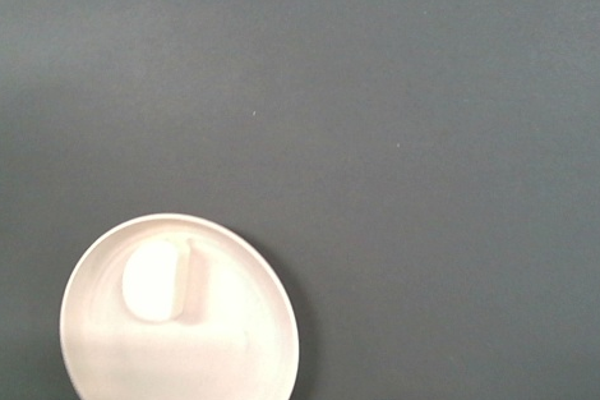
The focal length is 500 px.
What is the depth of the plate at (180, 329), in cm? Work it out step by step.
Real span ≈ 19.4 cm
Edge pixels: (61, 338), (298, 338)
Apparent span = 298 − 61 = 237 px
Depth = focal length × real span ÷ apparent span = 500 × 19.4 ÷ 237 = 40.9 cm
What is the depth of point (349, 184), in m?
0.367
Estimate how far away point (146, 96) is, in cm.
39.2
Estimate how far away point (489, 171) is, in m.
0.345
